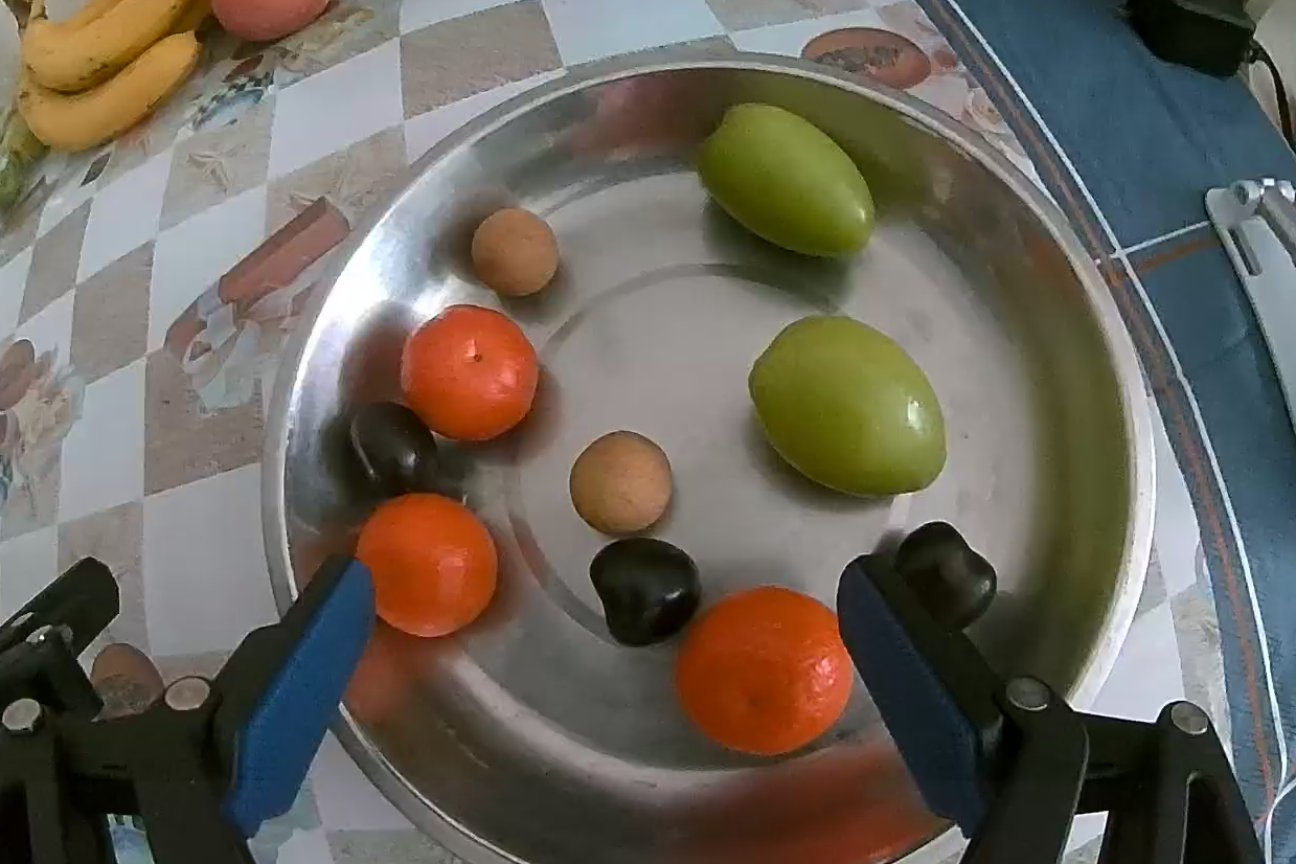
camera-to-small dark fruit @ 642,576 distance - 145mm
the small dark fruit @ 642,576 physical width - 24mm
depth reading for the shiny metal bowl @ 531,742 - 149mm
